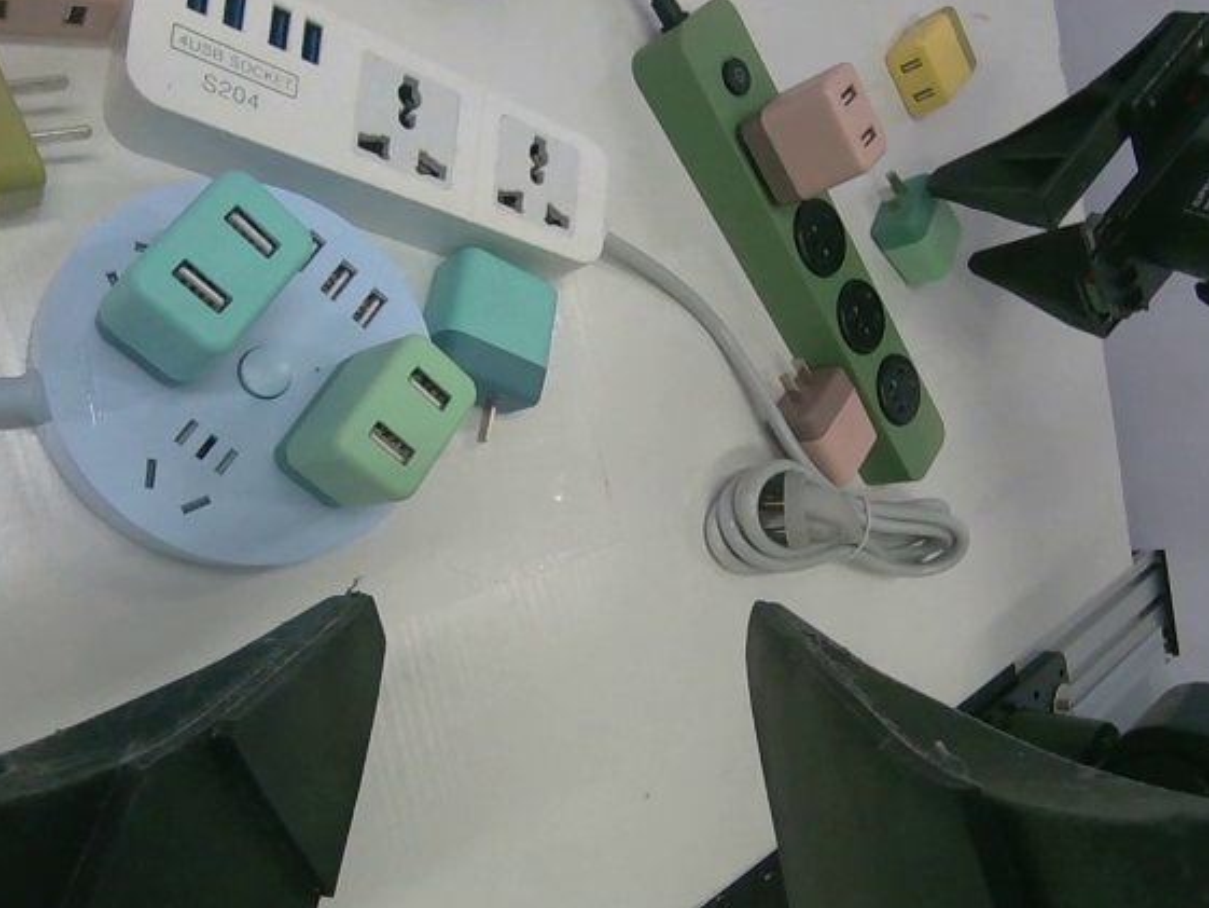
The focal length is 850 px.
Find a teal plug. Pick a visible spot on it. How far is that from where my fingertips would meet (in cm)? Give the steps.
Where the fingertips would meet: at (560, 611), depth ≈ 15.0 cm
Teal plug: at (914, 231), depth ≈ 45.0 cm
Ahead = object depth - fingertip depth = 45.0 - 15.0 = 30.0 cm
Right of the fingertips ≈ 18.1 cm
Down from the fingertips ≈ -17.0 cm
Distance = √(ahead² + right² + down²) = √(30.0² + 18.1² + (-17.0)²) = 38.9 cm
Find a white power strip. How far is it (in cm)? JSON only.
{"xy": [263, 85], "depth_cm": 23.4}
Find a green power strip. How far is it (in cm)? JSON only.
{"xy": [703, 80], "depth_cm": 34.6}
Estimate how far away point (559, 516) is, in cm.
32.9
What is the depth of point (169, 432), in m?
0.218
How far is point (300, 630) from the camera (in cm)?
12.1
